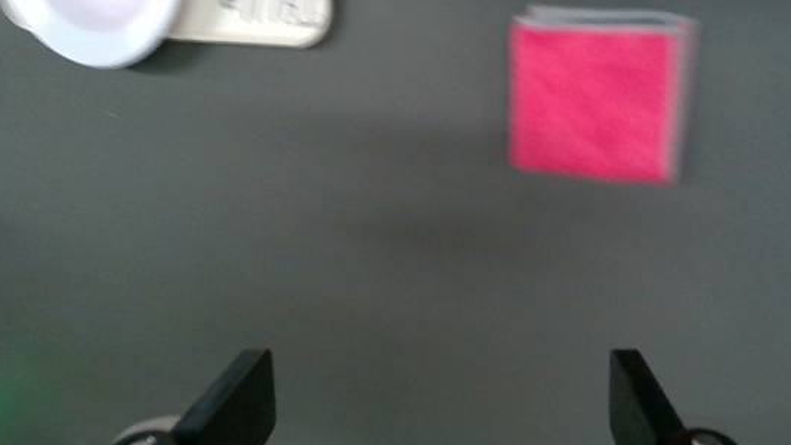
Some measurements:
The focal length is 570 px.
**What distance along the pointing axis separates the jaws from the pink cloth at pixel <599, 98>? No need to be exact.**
around 26 cm

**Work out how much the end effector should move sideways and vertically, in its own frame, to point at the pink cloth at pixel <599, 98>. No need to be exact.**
11 cm right, 8 cm up

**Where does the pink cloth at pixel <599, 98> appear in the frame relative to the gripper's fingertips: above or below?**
above

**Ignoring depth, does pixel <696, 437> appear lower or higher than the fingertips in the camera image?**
lower

